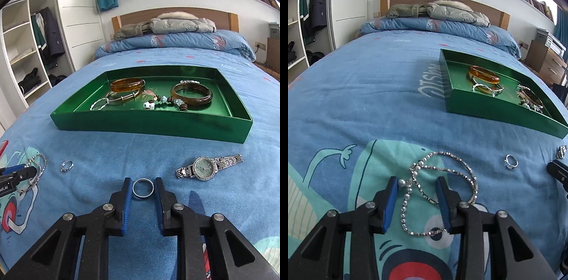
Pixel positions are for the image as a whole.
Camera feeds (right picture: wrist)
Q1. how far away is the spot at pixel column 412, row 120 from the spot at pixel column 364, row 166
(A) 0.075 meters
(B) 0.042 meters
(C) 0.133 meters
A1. (A)

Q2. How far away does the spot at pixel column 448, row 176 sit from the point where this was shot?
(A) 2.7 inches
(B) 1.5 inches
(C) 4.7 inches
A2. (C)

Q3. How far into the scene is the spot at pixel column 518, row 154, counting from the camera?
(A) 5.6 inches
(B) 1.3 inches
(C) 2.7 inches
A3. (A)

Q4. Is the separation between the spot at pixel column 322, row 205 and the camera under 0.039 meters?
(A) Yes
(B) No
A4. (B)

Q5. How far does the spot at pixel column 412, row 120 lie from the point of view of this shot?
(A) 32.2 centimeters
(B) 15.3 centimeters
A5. (B)

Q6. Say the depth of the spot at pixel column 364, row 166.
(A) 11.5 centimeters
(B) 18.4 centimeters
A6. (A)

